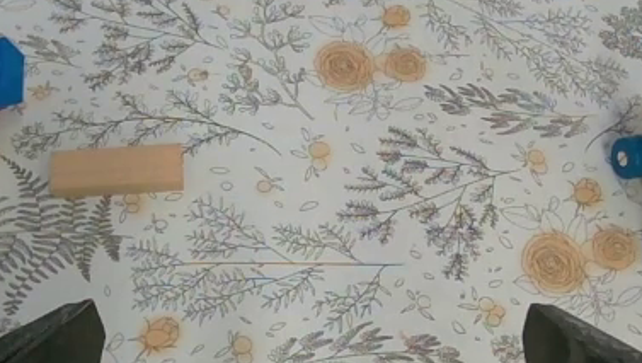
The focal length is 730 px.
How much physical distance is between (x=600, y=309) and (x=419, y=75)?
0.611ft

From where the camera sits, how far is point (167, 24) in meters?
0.49

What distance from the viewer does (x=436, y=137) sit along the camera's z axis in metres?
0.47

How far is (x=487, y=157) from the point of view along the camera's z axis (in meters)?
0.47

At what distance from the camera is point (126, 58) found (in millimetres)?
474

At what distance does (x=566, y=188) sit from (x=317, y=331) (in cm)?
18.4

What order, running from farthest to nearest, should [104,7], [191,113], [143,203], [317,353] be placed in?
[104,7], [191,113], [143,203], [317,353]

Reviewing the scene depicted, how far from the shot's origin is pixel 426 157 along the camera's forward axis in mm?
463

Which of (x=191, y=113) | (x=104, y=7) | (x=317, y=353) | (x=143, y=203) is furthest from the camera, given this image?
(x=104, y=7)

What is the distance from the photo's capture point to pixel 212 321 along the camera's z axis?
403 millimetres

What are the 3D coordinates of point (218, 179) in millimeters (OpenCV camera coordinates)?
(-62, 0, 442)

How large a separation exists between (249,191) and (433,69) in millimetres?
152

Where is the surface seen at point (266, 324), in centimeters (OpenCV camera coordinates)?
(-3.0, 8.0, 40.5)

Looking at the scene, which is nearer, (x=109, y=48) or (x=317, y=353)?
(x=317, y=353)

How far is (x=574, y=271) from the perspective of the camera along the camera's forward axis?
1.435ft

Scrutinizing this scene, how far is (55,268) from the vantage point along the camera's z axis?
0.41 metres

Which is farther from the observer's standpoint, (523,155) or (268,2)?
(268,2)

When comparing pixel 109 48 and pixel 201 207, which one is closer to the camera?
pixel 201 207

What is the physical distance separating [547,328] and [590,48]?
0.43m

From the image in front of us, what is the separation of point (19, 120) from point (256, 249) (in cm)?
16.7

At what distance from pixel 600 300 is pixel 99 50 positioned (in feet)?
1.14

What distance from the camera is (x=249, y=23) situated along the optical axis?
19.55 inches

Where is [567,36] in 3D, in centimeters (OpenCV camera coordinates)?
(17.2, -10.0, 51.8)
